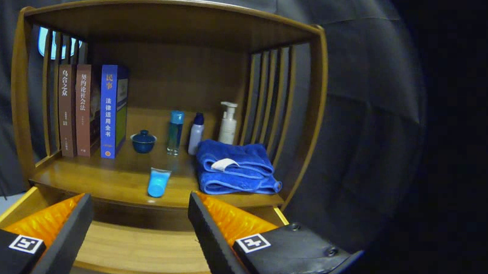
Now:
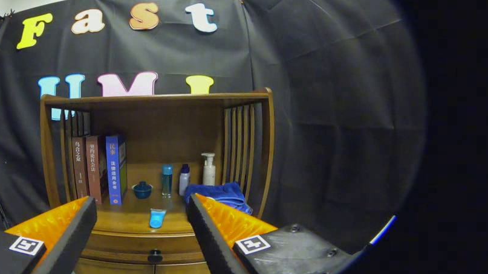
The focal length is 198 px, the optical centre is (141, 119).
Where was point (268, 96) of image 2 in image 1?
[320, 33]
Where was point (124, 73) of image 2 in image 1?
hidden
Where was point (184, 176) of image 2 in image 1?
[196, 128]
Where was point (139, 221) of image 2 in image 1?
[135, 185]
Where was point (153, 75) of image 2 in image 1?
hidden
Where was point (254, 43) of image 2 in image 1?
[282, 4]
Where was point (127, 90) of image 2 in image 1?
hidden
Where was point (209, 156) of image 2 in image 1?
[230, 106]
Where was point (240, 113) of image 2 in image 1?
[274, 57]
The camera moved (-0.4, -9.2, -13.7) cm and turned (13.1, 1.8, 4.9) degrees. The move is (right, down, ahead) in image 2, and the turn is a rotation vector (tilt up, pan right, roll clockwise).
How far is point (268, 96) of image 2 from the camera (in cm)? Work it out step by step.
In image 1: (320, 33)
Lens distortion: too large to triangulate
Estimated depth ≈ 39.5 cm
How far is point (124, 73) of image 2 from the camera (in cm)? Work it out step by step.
In image 1: hidden, so can't triangulate
Estimated depth ≈ 112.2 cm
